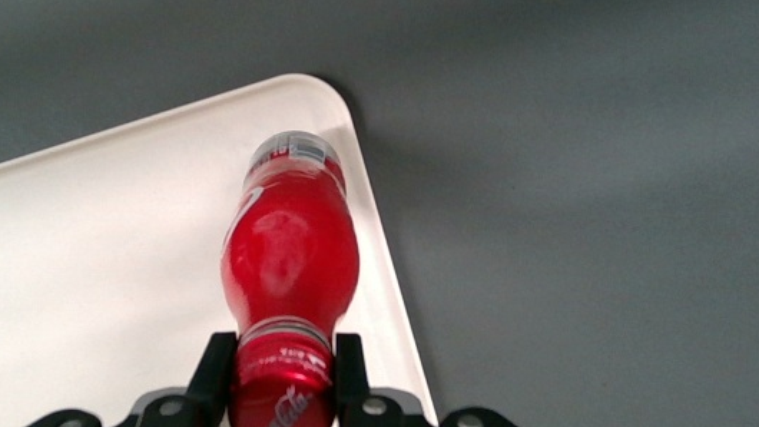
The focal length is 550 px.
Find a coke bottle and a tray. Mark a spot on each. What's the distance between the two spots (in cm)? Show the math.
Coke bottle: pixel (288, 304), depth ≈ 16.1 cm
Tray: pixel (20, 290), depth ≈ 36.9 cm
Difference in the image plane ≈ 19.4 cm
Depth difference = 36.9 − 16.1 = 20.8 cm
Distance = √(difference in the image plane² + depth difference²) = √(19.4² + 20.8²) = 28.4 cm
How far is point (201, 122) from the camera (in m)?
0.343
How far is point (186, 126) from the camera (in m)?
0.344
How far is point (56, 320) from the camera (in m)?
0.370
